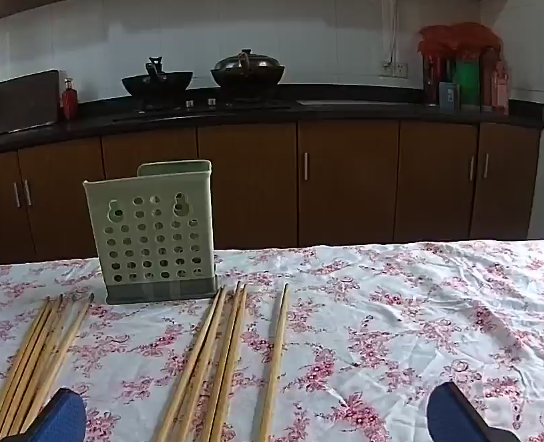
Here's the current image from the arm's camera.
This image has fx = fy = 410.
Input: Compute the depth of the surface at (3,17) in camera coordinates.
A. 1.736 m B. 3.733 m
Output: A.
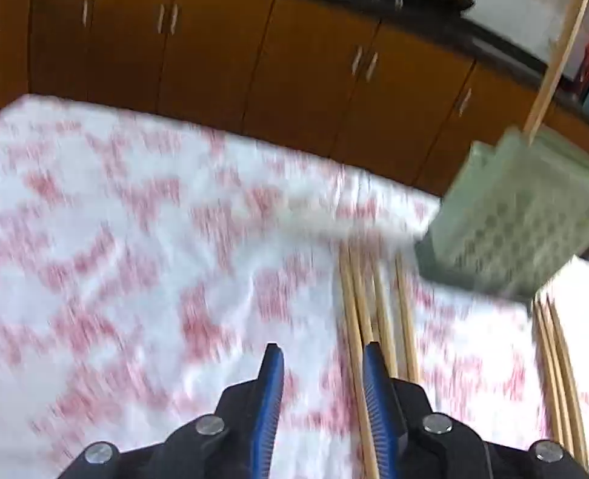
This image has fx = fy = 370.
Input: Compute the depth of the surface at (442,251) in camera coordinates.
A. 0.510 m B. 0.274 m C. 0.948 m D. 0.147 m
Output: B.
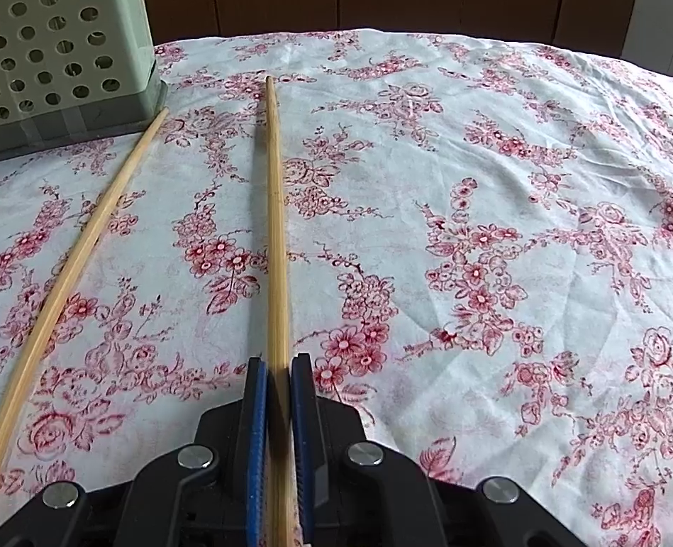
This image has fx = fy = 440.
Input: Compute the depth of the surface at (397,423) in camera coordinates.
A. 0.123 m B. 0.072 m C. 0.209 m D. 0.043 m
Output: A.
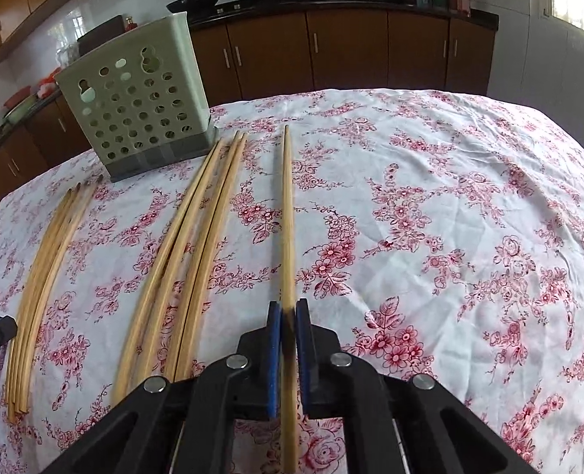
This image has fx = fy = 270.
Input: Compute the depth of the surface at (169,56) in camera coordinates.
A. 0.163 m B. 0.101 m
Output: A.
